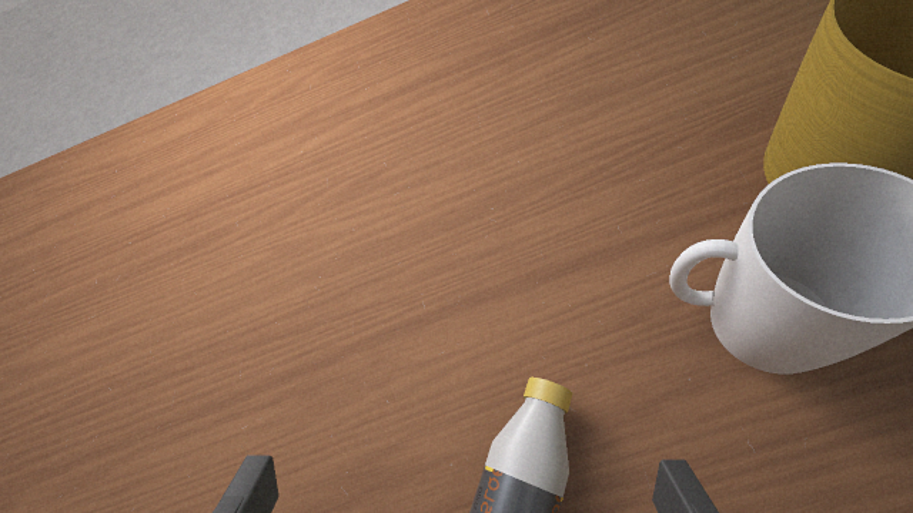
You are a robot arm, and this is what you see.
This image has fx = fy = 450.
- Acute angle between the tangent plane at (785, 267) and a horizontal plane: 82 degrees
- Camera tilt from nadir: 32 degrees
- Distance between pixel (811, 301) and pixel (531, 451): 0.162 m
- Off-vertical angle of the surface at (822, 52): 1 degree
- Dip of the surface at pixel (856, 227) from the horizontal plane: 88 degrees
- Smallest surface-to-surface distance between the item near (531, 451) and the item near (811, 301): 0.094 m
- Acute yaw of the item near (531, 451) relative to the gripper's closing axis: 69 degrees
